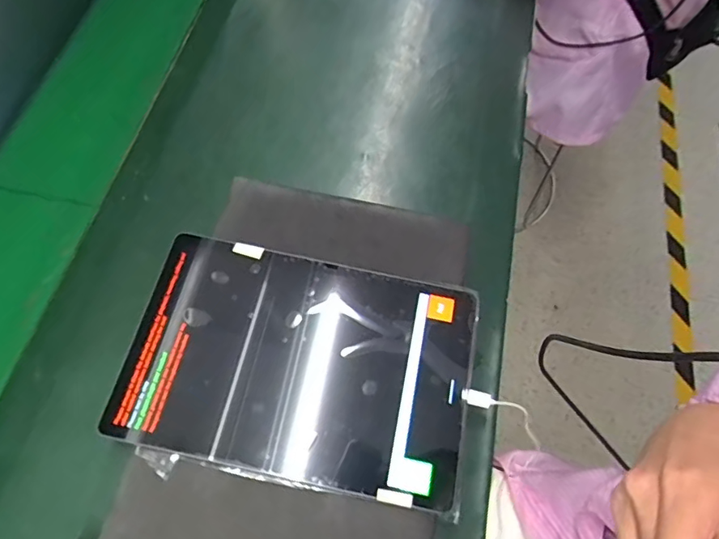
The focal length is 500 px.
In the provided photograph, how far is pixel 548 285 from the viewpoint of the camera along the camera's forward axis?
4.114 feet

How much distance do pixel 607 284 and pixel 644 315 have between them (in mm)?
110

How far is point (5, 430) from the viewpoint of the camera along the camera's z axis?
1.258ft

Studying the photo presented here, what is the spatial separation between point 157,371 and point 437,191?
30.9 cm

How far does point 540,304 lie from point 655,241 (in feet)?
1.302

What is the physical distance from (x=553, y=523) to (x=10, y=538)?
479 millimetres

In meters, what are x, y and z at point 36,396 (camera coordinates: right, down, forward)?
(-0.254, 0.100, 0.396)

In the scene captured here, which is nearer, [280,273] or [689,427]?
[689,427]

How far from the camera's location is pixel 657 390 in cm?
113.7

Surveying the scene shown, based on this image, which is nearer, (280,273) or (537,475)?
(280,273)

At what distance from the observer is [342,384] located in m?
0.374

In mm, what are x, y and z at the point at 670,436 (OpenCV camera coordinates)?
(172, 92, 278)

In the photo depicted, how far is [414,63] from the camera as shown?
57.9cm

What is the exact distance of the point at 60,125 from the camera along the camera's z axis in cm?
53.2

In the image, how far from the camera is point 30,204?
1.629 ft

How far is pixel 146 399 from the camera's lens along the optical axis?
1.194ft

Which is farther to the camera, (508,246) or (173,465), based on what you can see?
(508,246)

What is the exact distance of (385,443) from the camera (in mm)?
358

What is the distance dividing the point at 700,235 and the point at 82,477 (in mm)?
1514

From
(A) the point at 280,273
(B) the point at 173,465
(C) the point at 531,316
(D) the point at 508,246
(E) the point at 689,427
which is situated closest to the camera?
(E) the point at 689,427

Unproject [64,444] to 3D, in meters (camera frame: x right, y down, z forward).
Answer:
(-0.224, 0.133, 0.383)

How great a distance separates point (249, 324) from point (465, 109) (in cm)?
33.4

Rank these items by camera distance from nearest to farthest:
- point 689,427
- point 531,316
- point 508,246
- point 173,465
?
point 689,427, point 173,465, point 508,246, point 531,316
